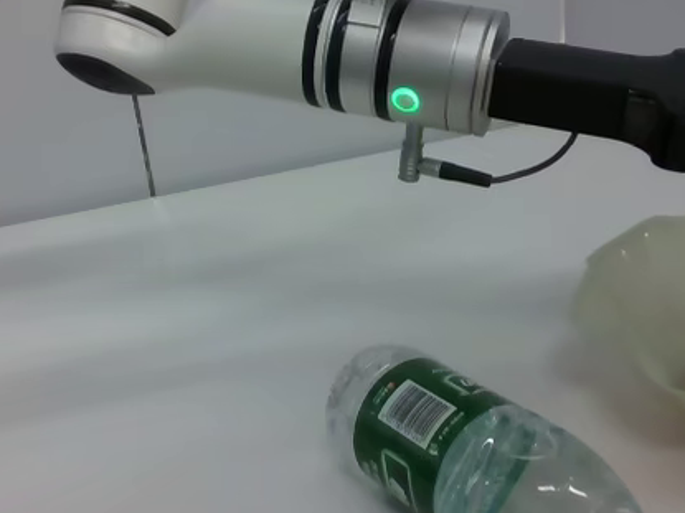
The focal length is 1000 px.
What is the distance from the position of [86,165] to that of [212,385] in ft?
1.172

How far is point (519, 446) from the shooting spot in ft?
1.255

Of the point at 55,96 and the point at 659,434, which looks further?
the point at 55,96

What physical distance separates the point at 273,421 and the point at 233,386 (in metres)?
0.046

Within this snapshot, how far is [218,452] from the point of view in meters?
0.500

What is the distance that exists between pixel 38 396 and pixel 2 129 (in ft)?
1.075

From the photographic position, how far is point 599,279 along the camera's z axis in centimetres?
53.1

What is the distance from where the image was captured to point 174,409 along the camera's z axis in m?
0.541

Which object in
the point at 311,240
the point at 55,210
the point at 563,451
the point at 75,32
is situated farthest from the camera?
the point at 55,210

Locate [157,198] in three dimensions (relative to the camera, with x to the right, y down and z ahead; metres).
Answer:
(-0.162, -0.051, 0.869)

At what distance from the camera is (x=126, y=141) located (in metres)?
0.854

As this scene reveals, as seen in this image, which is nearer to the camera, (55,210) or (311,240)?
(311,240)

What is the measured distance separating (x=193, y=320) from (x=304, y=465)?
0.607 ft

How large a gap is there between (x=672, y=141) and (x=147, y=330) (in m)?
0.353

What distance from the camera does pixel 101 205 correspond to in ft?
2.851

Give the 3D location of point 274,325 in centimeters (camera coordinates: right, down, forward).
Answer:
(-4.2, 4.3, 62.2)

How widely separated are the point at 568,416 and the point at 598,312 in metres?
0.054

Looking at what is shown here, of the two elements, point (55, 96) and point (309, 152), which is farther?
point (309, 152)

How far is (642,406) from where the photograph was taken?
0.501 meters

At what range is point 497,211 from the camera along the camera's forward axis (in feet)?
2.501

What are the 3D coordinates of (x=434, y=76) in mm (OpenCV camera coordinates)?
(41, -79, 437)

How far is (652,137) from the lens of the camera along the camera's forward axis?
419 millimetres

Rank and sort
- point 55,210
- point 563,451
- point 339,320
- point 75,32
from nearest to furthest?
point 563,451
point 75,32
point 339,320
point 55,210
